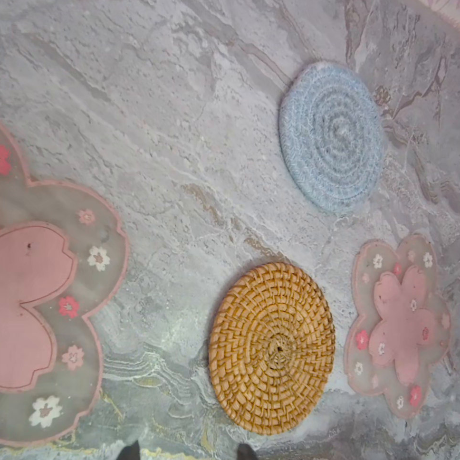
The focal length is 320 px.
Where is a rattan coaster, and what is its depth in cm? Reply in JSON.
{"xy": [272, 334], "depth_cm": 21.5}
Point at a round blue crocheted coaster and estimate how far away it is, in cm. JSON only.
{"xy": [329, 112], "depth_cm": 24.0}
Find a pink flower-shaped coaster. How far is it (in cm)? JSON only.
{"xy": [398, 336], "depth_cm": 28.2}
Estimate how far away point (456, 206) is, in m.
0.333
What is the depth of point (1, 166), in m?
0.148
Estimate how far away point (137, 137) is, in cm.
17.9
